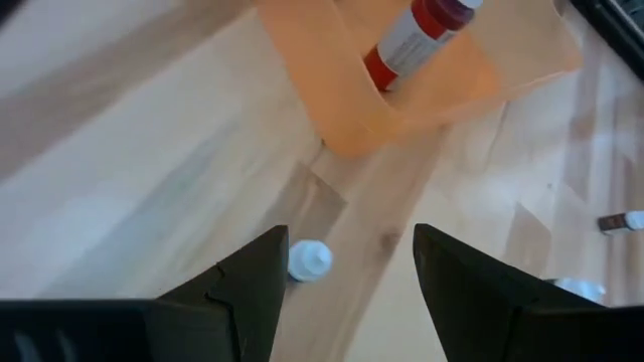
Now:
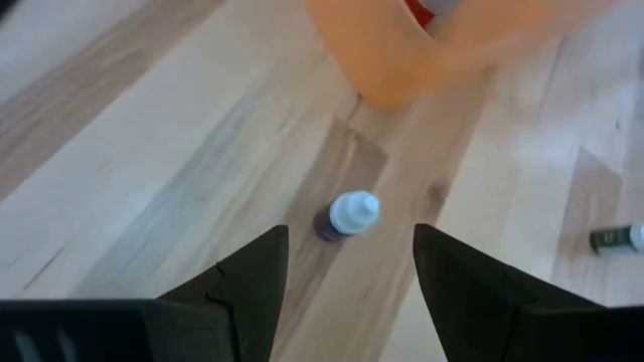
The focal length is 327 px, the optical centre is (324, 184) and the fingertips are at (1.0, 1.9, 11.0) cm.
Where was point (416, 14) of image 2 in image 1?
[377, 83]
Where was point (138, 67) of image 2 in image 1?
[114, 94]
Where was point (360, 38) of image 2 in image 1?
[327, 93]
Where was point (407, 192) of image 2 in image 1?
[360, 239]
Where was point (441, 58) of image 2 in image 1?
[396, 123]
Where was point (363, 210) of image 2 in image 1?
[317, 259]
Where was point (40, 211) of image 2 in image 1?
out of view
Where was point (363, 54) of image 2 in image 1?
[329, 107]
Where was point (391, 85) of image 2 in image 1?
[353, 138]
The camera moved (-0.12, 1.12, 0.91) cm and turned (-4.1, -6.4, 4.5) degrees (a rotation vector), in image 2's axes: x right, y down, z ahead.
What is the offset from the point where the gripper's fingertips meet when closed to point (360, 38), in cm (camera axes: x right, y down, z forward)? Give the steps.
Same point in image 1: (327, 93)
Lens distortion: small
With the camera's turn undone = (327, 93) rotated by (4.1, 6.4, -4.5) degrees = (356, 65)
Disparity in y = 65 - 38 = 27 px
Pixels from centre = 65 - 184 = -119 px
Depth = (focal length × move down - pixels from centre × move ahead) / disparity = (327 × 1.12 - (-119) × 0.91) / 27 = (366.24 - (-108.29)) / 27 = 474.53 / 27 = 17.6 cm
Right of the camera = (x - centre x) × depth / focal length = (360 - 324) × 17.6 / 327 = 1.9 cm
Down from the camera = (y - centre y) × depth / focal length = (38 - 184) × 17.6 / 327 = -7.9 cm
Offset = (right, down, depth) - fingertips = (1.9, -7.9, 17.6) - (1.0, 1.9, 11.0) = (0.9, -9.8, 6.6) cm
Between the fingers? no
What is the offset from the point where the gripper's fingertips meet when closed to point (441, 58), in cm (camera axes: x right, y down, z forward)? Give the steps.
Same point in image 1: (396, 123)
Lens distortion: small
With the camera's turn undone = (396, 123) rotated by (4.1, 6.4, -4.5) degrees = (431, 89)
Disparity in y = 89 - 58 = 31 px
Pixels from centre = 89 - 184 = -95 px
Depth = (focal length × move down - pixels from centre × move ahead) / disparity = (327 × 1.12 - (-95) × 0.91) / 31 = (366.24 - (-86.45)) / 31 = 452.69 / 31 = 14.6 cm
Right of the camera = (x - centre x) × depth / focal length = (441 - 324) × 14.6 / 327 = 5.2 cm
Down from the camera = (y - centre y) × depth / focal length = (58 - 184) × 14.6 / 327 = -5.6 cm
Offset = (right, down, depth) - fingertips = (5.2, -5.6, 14.6) - (1.0, 1.9, 11.0) = (4.2, -7.5, 3.6) cm
Between the fingers? no
